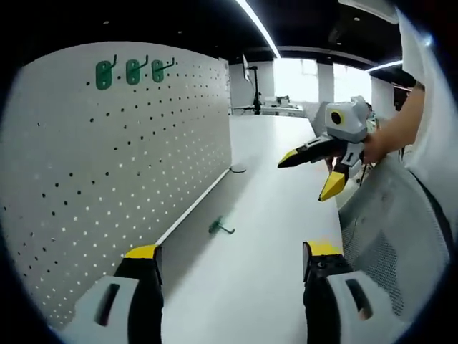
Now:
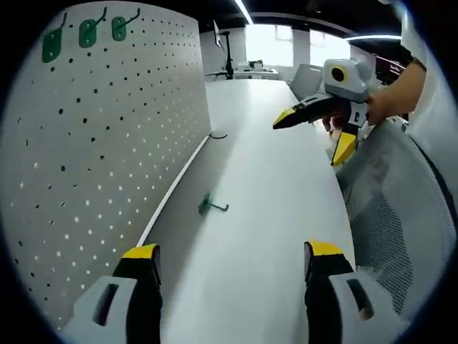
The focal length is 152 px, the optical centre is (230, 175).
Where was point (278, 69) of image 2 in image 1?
[303, 105]
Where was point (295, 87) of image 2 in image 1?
[317, 125]
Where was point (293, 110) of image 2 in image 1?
[296, 151]
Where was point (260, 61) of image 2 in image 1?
[287, 97]
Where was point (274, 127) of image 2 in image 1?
[279, 166]
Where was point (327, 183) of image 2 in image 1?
[330, 218]
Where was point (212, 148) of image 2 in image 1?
[231, 181]
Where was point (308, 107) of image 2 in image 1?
[310, 149]
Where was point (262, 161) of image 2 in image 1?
[273, 196]
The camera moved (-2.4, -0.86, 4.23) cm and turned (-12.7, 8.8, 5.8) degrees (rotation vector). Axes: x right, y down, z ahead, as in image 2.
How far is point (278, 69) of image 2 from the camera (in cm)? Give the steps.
Same point in image 1: (303, 105)
Lens distortion: too large to triangulate
Depth by eye ~ 396.2 cm
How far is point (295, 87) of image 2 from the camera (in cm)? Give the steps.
Same point in image 1: (317, 125)
Lens distortion: too large to triangulate
Depth by eye ~ 102.3 cm
